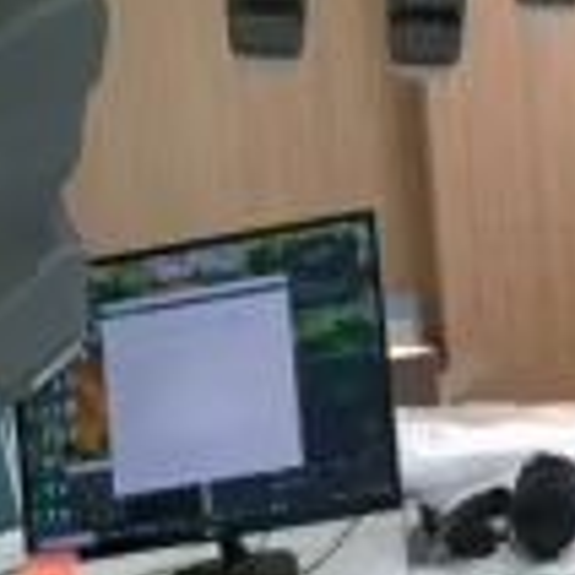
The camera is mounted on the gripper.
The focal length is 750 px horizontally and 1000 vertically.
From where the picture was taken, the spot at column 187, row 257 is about 1111mm away.
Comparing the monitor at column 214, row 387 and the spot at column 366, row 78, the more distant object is the spot at column 366, row 78.
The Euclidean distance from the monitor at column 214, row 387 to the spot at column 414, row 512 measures 388mm.
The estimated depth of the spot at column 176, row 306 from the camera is 1110mm.
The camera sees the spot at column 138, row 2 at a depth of 2815mm.
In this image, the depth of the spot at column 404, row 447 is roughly 1126mm.
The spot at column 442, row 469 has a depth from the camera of 1115mm.
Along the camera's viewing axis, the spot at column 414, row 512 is 1234mm out.
